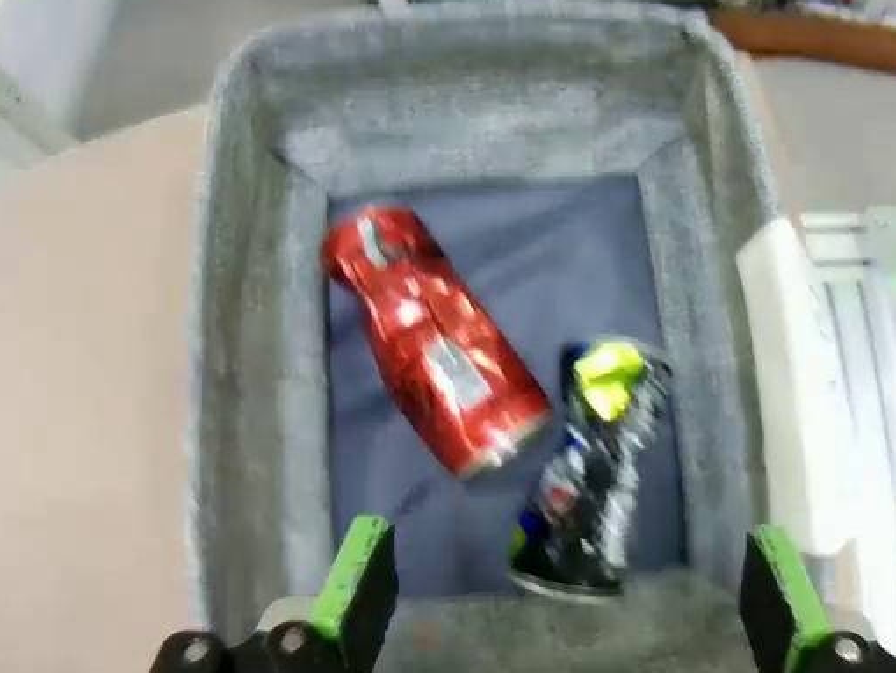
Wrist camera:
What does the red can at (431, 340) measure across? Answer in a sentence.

I'd estimate 5.0 centimetres.

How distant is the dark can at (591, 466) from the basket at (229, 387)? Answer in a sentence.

My estimate is 14.5 centimetres.

